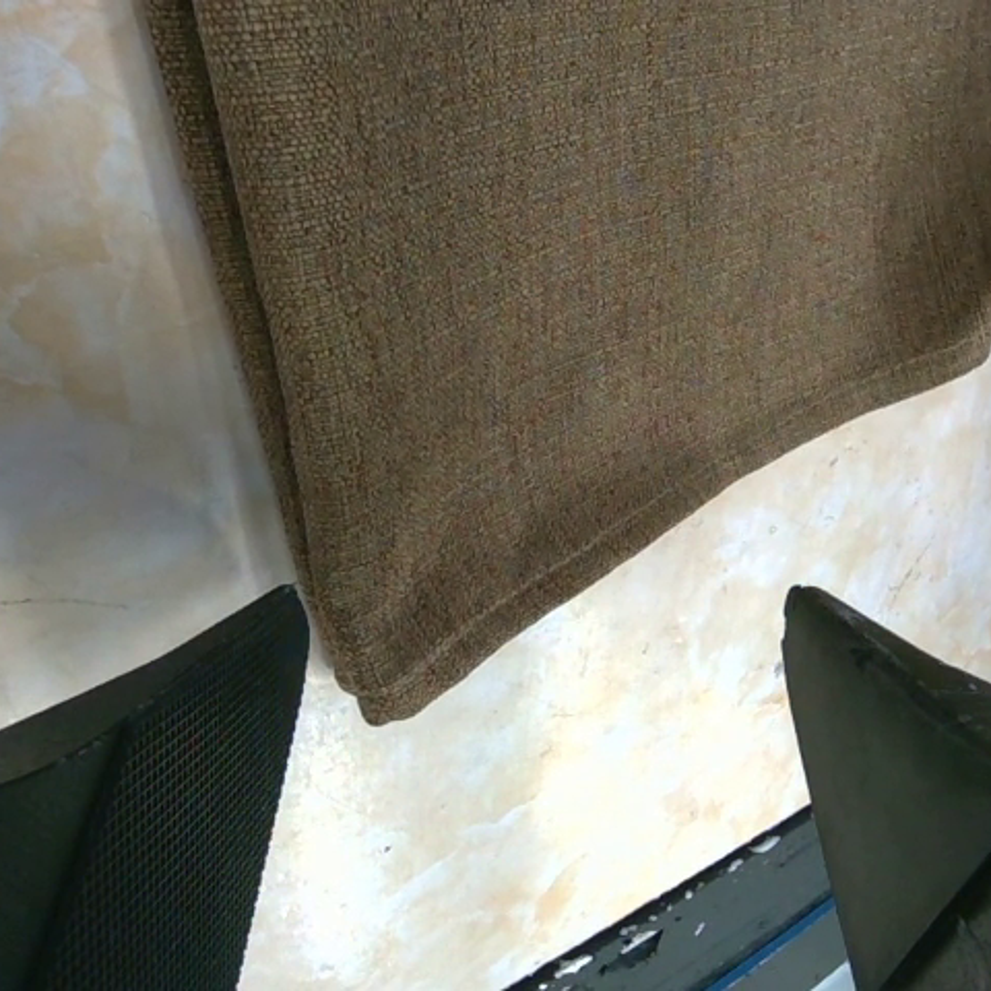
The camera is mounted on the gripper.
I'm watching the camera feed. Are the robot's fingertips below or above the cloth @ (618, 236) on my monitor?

below

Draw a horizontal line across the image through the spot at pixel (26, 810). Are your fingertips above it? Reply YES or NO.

YES

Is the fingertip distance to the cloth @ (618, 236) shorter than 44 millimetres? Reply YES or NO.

NO

